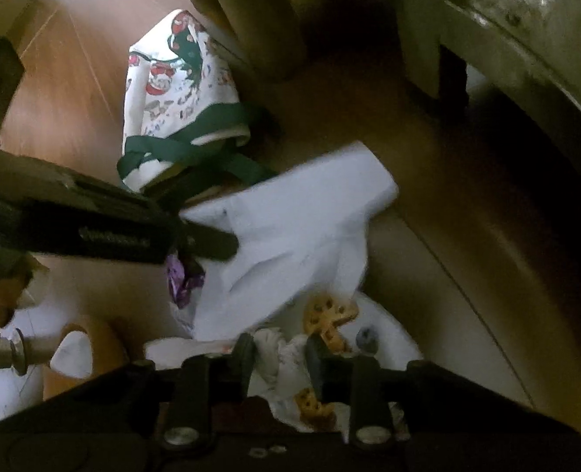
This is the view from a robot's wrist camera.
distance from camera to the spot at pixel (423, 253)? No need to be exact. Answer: 19 centimetres
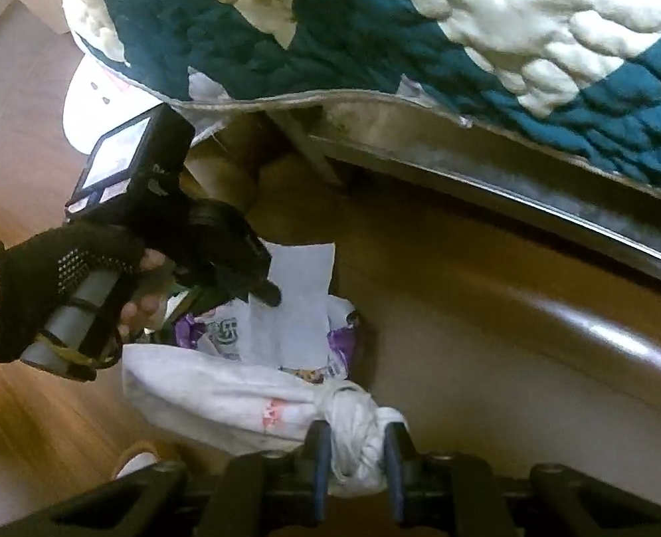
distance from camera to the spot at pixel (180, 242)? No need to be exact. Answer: 30 centimetres
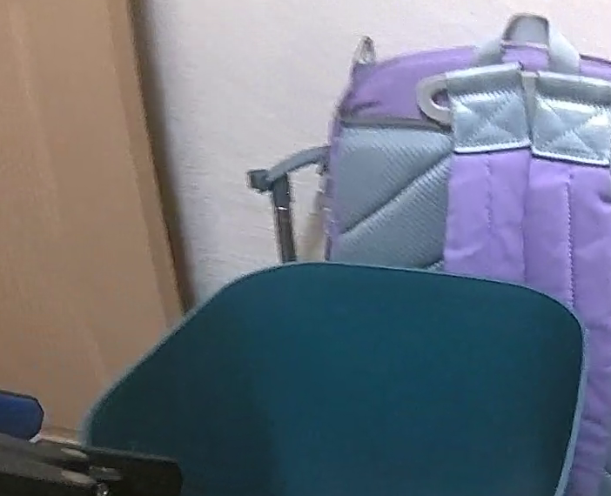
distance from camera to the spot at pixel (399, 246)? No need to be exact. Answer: 46 centimetres
